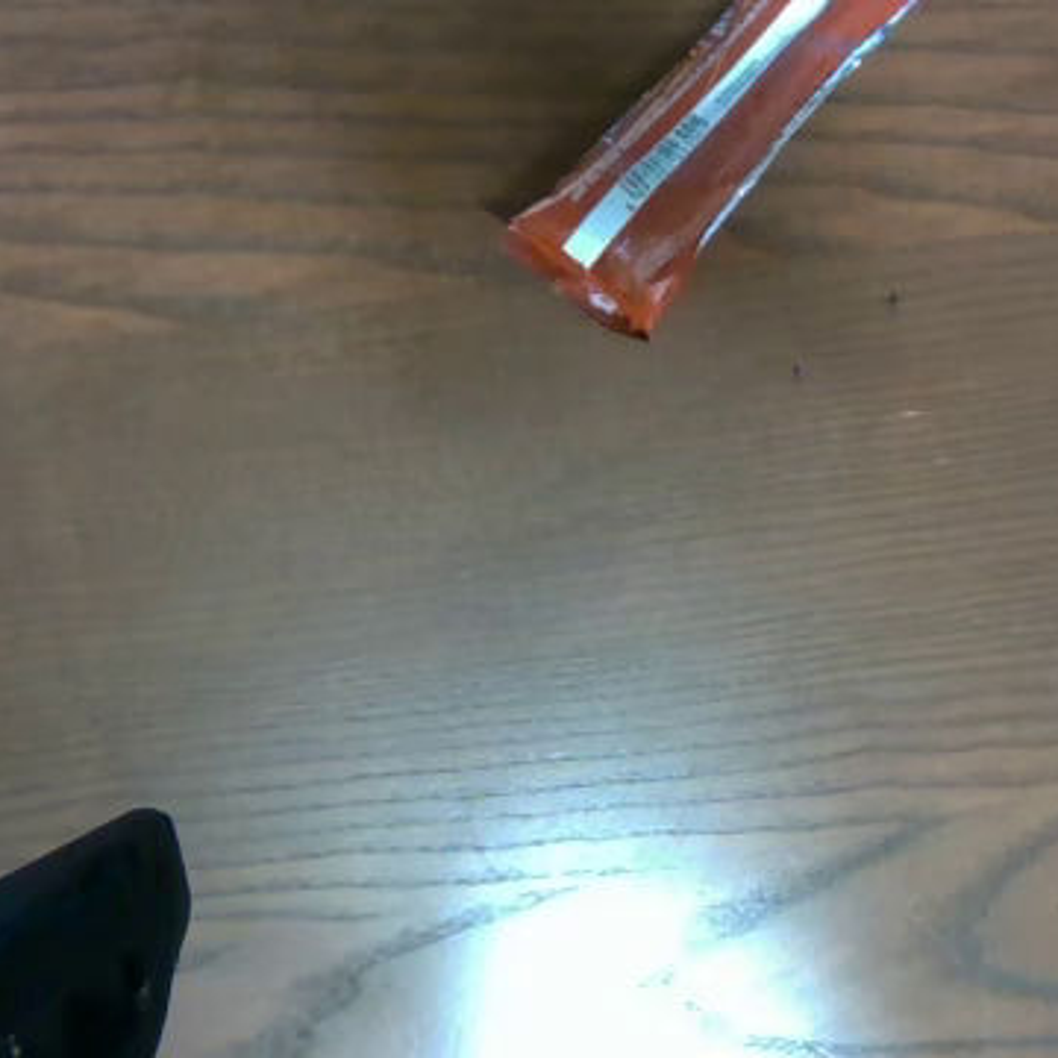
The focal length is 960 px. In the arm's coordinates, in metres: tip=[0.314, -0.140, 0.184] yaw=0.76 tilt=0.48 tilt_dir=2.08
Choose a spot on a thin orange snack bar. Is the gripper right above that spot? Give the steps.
Thin orange snack bar: at (609, 236)
Going straight down, the gripper lands at: (545, 649)
Offset right in the picture ≈ 0.015 m
Offset up in the picture ≈ 0.116 m
Picture right, in the arm's axes = (cos(yaw), sin(yaw)) = (cos(0.76), sin(0.76)) = (0.725, 0.689)
Picture up, in the arm's axes = (-sin(yaw), cos(yaw)) = (-0.689, 0.725)
Move = offset right × picture right + offset up × picture up = 0.015 × (0.725, 0.689) + 0.116 × (-0.689, 0.725) = (-0.069, 0.094) m
New position = tip + move = (0.314, -0.140) + (-0.069, 0.094) = (0.245, -0.046) m
Distance to move = √((-0.069)² + 0.094²) = 0.117 m
Lined up (within 0.02 m)? 0.117 ≥ 0.02, so no
